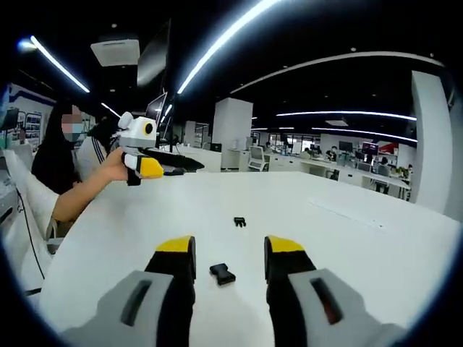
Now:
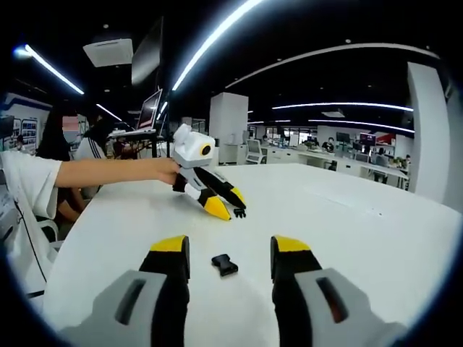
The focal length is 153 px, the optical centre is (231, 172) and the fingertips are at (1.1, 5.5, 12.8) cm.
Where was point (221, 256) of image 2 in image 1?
[219, 265]
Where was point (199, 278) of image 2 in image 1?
[197, 286]
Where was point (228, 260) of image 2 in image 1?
[226, 270]
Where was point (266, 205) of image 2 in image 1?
[266, 214]
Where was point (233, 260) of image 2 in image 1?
[231, 270]
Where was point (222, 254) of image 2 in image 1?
[220, 263]
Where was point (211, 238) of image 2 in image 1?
[211, 245]
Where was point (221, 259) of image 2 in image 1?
[219, 268]
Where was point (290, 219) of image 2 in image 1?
[289, 229]
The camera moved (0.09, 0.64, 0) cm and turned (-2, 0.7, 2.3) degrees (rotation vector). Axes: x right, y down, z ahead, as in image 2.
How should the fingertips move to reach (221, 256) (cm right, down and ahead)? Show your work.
Match in image 1: (219, 265)
Lens distortion: too large to triangulate
Depth: about 16.5 cm
Right of the camera: about -1.1 cm
Down from the camera: about 10.2 cm
From the fingertips = (right, down, depth) - fingertips = (-1.1, 10.2, 16.5) - (1.1, 5.5, 12.8) = (-2.2, 4.7, 3.7) cm
Between the fingers? no
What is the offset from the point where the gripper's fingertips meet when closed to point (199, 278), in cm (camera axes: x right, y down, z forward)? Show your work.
Match in image 1: (197, 286)
Lens distortion: too large to triangulate
Depth: about 13.5 cm
Right of the camera: about -3.5 cm
Down from the camera: about 11.6 cm
From the fingertips = (right, down, depth) - fingertips = (-3.5, 11.6, 13.5) - (1.1, 5.5, 12.8) = (-4.6, 6.1, 0.7) cm
Between the fingers? no
